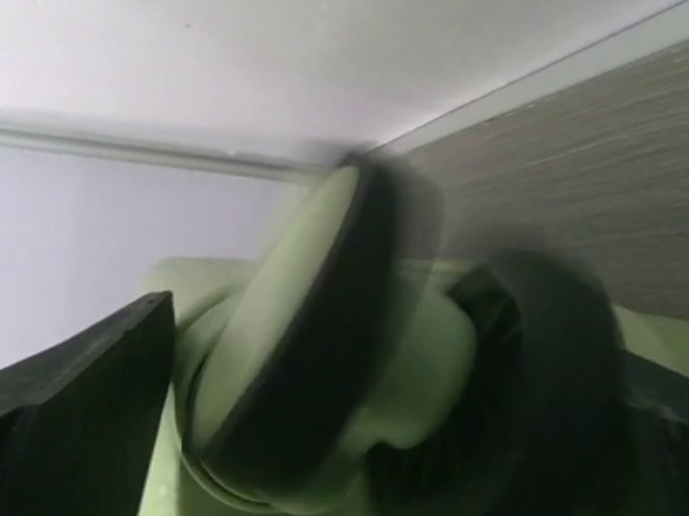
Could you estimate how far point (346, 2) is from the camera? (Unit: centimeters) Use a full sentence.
The camera is separated from point (346, 2) by 37.8 cm.

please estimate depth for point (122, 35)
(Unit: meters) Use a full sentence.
In camera coordinates, point (122, 35) has a depth of 0.468 m.

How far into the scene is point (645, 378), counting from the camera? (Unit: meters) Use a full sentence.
Measured from the camera, point (645, 378) is 0.093 m away.

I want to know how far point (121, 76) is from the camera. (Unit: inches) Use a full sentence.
The depth of point (121, 76) is 22.9 in.

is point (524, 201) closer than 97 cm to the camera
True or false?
True

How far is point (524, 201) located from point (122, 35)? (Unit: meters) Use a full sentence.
The straight-line distance between point (524, 201) and point (122, 35) is 0.313 m.

